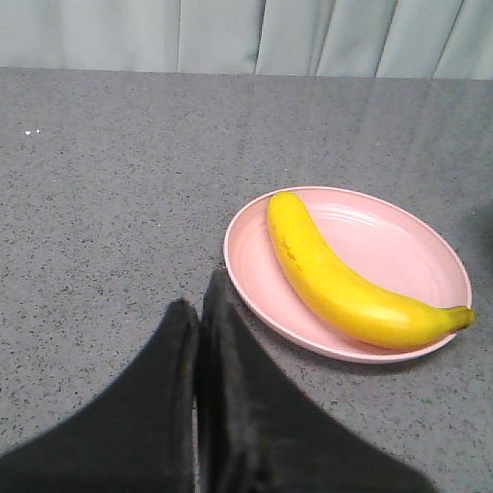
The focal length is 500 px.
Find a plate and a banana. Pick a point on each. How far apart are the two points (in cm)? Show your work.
Plate: at (376, 236), depth ~ 46.2 cm
Banana: at (381, 317), depth ~ 34.4 cm
Difference in the image plane ~ 6.3 cm
Depth difference = 46.2 - 34.4 = 11.8 cm
Total distance = sqrt(difference in the image plane**2 + depth difference**2) = sqrt(6.3**2 + 11.8**2) = 13.4 cm
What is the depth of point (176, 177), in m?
0.531
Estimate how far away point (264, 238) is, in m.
0.448
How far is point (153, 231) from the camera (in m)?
0.461
